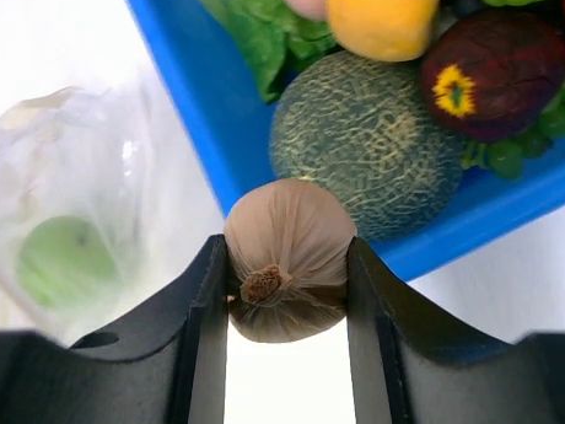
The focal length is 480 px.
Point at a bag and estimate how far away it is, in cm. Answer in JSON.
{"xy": [46, 191], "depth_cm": 49.9}
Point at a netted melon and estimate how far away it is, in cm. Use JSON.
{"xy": [371, 148], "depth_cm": 24.4}
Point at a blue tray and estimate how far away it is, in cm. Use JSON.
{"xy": [193, 94], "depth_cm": 28.9}
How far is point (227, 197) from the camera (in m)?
0.274
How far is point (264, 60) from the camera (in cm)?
32.8
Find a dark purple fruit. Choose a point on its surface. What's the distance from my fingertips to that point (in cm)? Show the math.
Where the fingertips would meet: pixel (290, 246), depth ≈ 14.9 cm
Dark purple fruit: pixel (495, 68), depth ≈ 20.8 cm
Forward = object depth - fingertip depth = 20.8 - 14.9 = 5.9 cm
Right of the fingertips ≈ 8.9 cm
Down from the fingertips ≈ -7.0 cm
Straight-line distance = √(forward² + right² + down²) = √(5.9² + 8.9² + (-7.0)²) = 12.8 cm
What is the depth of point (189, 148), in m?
0.432
